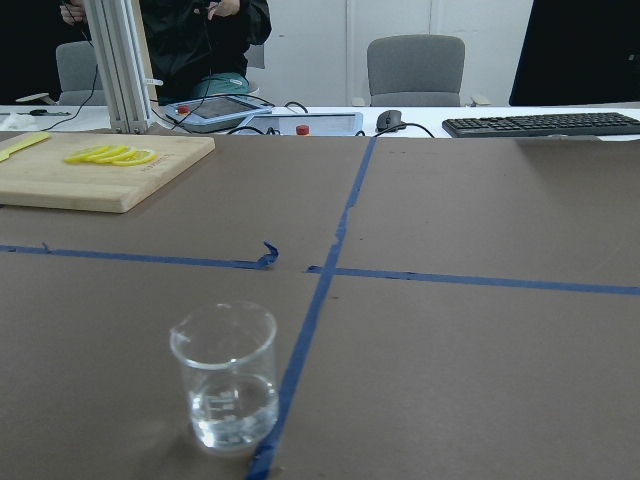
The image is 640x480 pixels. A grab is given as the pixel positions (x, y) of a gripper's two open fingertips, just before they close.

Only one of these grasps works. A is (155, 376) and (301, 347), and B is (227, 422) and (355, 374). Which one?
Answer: A

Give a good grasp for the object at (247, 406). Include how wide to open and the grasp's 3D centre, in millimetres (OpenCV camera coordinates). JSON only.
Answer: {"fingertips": [[159, 377], [297, 347]], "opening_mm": 75, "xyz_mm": [-49, 67, 252]}

